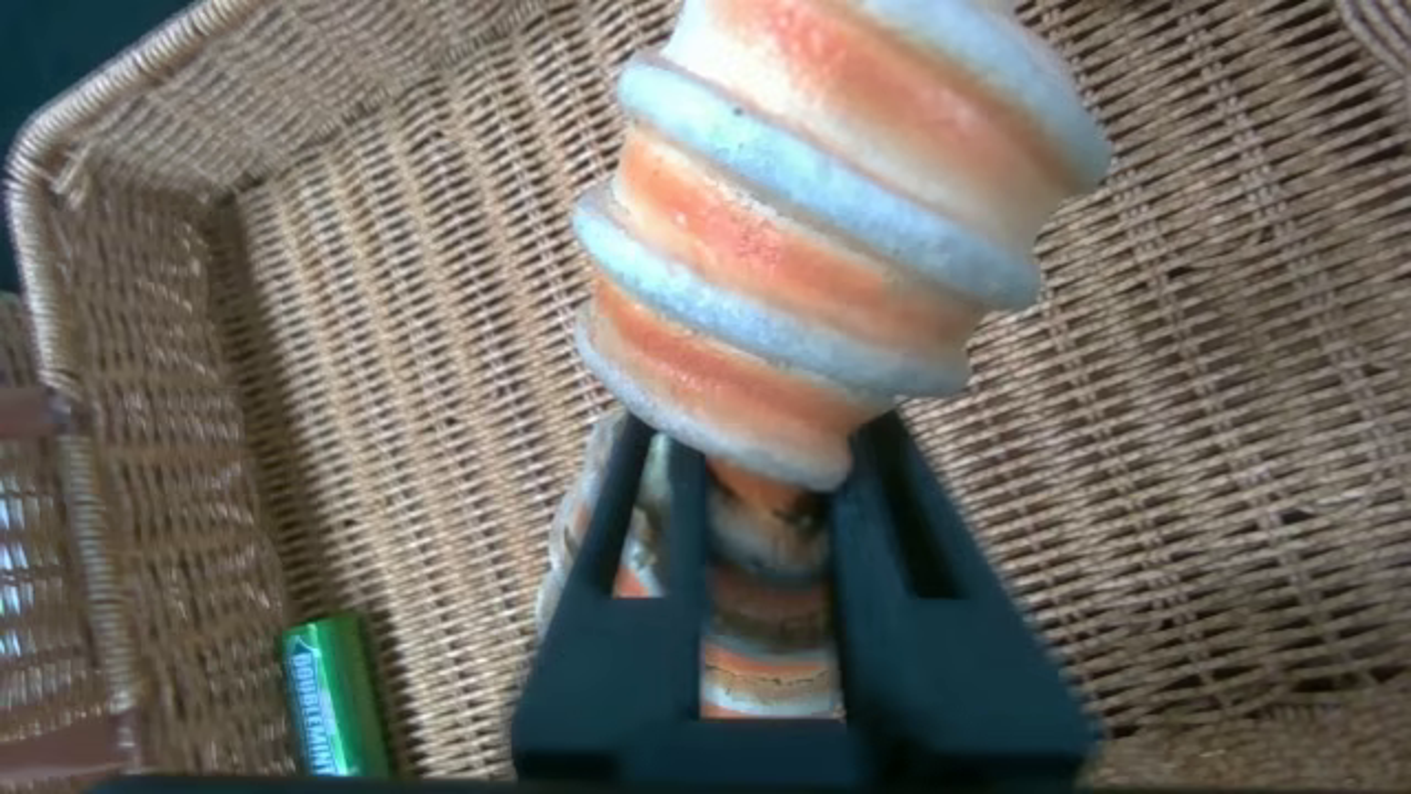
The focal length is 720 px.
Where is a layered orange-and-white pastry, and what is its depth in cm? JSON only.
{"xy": [827, 243], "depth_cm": 7.6}
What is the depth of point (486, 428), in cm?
25.7
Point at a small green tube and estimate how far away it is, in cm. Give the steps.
Location: (331, 689)
Edge pixels: (288, 709), (375, 692)
Span in pixels = sqrt((375 - 288)**2 + (709 - 692)**2) = 89 px
Physical span ~ 2.9 cm
Depth = focal length * physical span / span in pixels = 720 * 2.9 / 89 = 23.5 cm
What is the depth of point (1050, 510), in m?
0.20
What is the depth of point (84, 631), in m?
0.28
